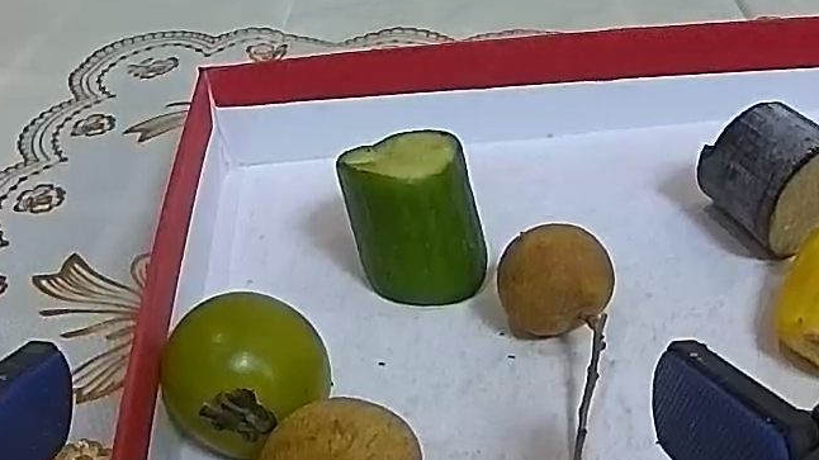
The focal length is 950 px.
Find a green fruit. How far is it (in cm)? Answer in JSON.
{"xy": [242, 359], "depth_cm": 17.9}
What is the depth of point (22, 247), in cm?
27.4
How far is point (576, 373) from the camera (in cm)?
21.0
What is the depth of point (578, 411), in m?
0.198
